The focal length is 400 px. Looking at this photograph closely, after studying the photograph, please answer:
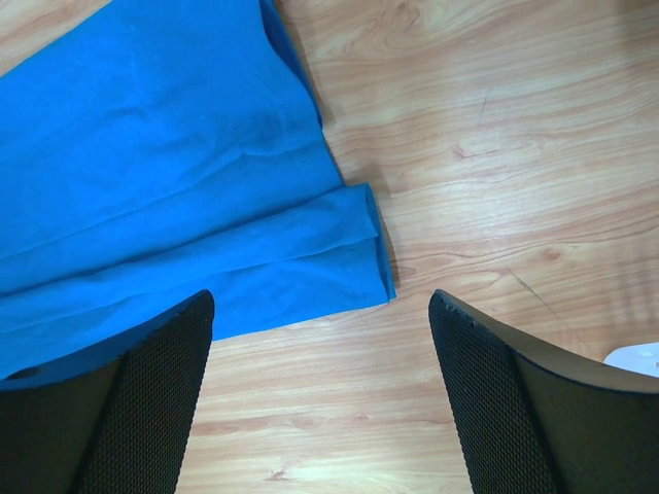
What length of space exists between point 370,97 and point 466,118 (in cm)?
5.3

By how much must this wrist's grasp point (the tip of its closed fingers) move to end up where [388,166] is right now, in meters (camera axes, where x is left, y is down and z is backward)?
(-0.038, -0.066, -0.081)

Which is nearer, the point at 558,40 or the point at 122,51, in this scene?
the point at 558,40

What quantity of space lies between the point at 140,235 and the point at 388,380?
0.205 metres

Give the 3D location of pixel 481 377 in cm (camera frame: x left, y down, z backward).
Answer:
(-4.0, 3.4, -10.1)

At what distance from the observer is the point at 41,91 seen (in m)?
0.243

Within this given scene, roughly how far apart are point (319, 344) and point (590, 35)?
239 millimetres

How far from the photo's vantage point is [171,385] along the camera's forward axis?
0.107m

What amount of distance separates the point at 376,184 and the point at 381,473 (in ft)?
0.808

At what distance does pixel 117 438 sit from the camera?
8.0 cm

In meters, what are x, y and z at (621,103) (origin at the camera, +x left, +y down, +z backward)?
(-0.149, -0.071, -0.198)

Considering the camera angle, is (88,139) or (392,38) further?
(88,139)

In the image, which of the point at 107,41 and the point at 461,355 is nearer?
the point at 461,355

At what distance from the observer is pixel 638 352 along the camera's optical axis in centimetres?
24.6

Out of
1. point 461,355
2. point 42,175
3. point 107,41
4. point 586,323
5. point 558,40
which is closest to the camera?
point 461,355

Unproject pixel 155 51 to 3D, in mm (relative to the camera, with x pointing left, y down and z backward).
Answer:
(94, -108, -220)

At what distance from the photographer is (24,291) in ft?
1.035

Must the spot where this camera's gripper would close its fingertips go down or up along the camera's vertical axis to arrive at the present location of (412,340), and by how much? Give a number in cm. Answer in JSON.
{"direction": "down", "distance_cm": 4.5}

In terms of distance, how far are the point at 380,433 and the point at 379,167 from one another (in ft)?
0.691

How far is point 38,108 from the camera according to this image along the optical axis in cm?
24.8

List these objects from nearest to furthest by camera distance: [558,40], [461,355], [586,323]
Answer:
1. [461,355]
2. [558,40]
3. [586,323]

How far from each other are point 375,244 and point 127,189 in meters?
0.166

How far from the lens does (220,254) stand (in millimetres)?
269

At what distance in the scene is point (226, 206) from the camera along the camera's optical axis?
256 millimetres

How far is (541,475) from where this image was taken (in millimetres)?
75

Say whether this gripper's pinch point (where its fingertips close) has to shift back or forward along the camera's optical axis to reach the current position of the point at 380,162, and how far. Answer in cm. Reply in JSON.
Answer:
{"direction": "forward", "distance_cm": 8.1}

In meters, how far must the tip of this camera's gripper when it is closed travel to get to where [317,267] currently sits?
0.105
